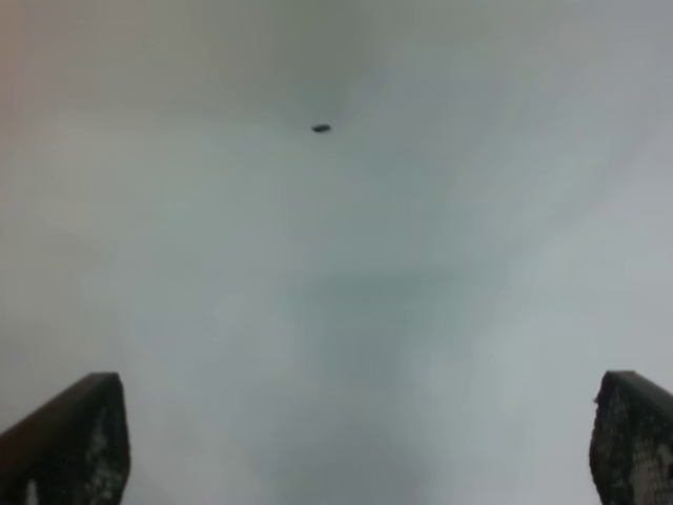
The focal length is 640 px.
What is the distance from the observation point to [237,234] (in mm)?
306

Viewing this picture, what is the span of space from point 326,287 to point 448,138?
91 millimetres

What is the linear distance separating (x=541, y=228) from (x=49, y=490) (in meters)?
0.25

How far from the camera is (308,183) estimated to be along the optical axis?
29.6cm

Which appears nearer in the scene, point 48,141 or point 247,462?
point 48,141

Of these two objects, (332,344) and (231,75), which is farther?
(332,344)

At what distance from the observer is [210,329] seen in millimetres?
322

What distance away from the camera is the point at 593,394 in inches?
12.51

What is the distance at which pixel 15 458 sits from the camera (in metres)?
0.09

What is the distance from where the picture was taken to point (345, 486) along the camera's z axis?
0.34m

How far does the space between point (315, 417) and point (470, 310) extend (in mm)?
97

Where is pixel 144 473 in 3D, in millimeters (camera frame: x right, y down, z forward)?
(-105, 119, 349)

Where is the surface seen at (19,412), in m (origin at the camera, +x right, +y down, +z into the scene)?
(-0.170, 0.085, 0.346)

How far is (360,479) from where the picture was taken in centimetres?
34.1

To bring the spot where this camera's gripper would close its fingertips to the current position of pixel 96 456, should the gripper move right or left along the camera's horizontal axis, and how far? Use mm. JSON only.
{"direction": "left", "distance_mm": 43}

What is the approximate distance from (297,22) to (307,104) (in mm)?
34

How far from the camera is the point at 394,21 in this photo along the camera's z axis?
271mm

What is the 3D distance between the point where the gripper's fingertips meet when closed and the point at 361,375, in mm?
206

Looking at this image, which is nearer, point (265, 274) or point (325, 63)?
point (325, 63)

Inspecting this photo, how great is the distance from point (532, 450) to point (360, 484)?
0.299ft

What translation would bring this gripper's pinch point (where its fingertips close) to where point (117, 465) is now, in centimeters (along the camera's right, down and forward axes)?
(-4.2, 0.8, -0.5)

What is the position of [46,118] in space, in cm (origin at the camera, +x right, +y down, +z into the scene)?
(-13.3, -6.2, 29.5)

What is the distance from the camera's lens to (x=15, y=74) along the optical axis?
0.952ft

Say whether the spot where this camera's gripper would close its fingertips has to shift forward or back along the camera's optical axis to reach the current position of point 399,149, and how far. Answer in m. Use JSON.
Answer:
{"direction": "forward", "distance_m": 0.168}

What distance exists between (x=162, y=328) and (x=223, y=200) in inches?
2.95
